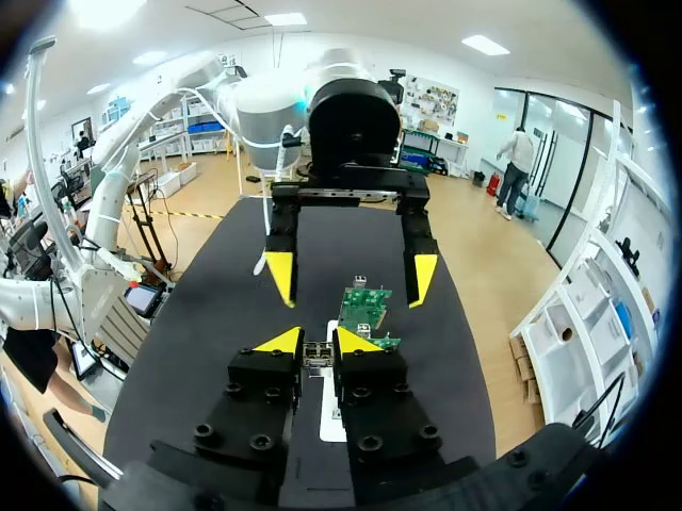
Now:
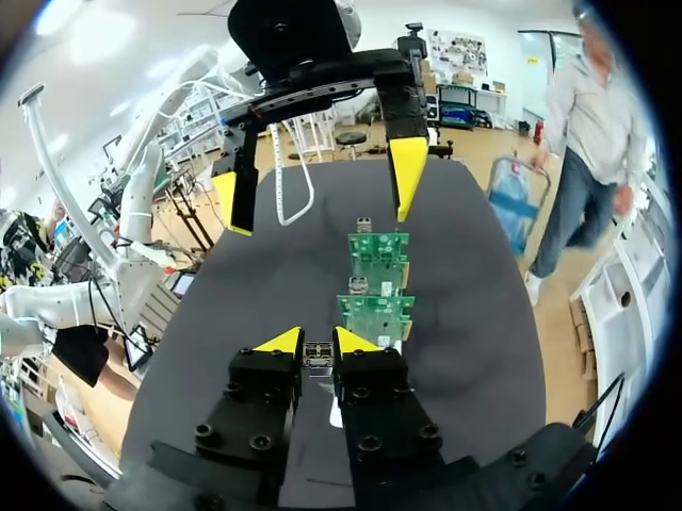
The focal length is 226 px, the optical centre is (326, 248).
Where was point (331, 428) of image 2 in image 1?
[321, 442]
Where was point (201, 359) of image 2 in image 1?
[185, 385]
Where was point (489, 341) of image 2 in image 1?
[442, 370]
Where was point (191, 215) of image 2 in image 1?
[147, 223]
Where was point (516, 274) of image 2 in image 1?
[463, 318]
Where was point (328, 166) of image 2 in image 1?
hidden
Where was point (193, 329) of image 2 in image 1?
[172, 354]
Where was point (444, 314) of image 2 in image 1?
[405, 349]
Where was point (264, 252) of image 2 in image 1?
[242, 284]
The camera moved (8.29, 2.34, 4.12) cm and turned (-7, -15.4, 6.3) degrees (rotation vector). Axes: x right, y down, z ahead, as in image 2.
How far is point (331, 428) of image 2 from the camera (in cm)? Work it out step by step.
Match in image 1: (321, 442)
Lens distortion: too large to triangulate
Depth by eye ≈ 21.4 cm
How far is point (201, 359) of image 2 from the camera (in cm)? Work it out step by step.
Match in image 1: (185, 385)
Lens distortion: too large to triangulate
Depth by eye ≈ 30.8 cm
